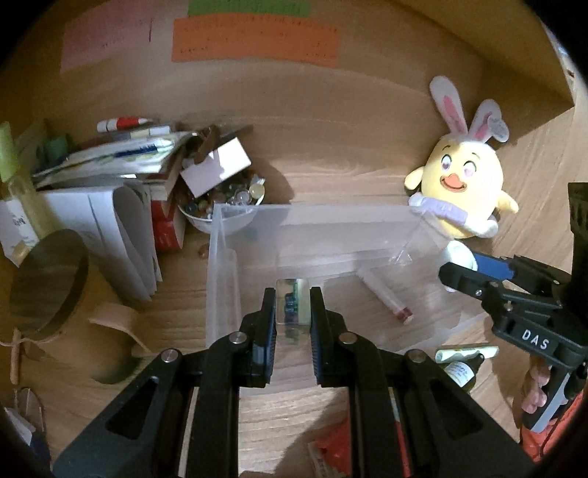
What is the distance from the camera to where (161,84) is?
0.633 ft

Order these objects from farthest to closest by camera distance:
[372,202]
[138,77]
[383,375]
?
[372,202] > [138,77] > [383,375]

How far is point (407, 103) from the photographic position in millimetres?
285

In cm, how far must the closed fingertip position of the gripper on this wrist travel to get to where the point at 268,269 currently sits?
12.7

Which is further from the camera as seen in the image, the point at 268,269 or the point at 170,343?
the point at 268,269

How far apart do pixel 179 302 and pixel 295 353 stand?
5.07 inches

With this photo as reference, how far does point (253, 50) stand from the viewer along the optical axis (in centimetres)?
19.9

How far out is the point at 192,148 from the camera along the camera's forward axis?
0.785 feet

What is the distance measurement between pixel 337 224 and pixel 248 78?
210 millimetres

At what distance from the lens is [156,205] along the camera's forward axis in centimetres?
19.4

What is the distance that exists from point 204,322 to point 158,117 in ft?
0.825

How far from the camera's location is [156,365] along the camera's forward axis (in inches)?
2.23

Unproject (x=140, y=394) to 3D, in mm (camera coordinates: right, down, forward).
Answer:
(-47, 48, 45)

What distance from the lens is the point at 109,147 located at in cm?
15.1

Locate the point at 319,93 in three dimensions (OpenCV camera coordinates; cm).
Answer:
(3.6, -19.3, 25.8)

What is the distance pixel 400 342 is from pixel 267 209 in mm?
195

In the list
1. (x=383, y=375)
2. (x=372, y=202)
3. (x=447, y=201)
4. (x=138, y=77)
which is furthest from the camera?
(x=372, y=202)

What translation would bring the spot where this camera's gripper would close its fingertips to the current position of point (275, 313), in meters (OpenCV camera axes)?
(-0.008, -0.001, -0.034)

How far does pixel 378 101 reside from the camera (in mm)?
278

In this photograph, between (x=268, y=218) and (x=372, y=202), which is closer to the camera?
(x=268, y=218)

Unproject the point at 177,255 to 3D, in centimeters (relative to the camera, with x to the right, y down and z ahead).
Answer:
(-14.3, 2.1, 25.2)

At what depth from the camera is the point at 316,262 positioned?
26.9cm

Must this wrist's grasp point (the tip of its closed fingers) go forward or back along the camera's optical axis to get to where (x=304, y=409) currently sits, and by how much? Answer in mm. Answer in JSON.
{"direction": "forward", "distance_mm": 19}

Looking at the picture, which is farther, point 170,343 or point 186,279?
point 186,279

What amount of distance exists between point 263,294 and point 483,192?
349 millimetres

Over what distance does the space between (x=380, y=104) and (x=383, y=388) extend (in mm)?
355

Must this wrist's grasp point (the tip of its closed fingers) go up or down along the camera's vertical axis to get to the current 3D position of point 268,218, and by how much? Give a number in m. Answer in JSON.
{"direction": "up", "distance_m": 0.054}
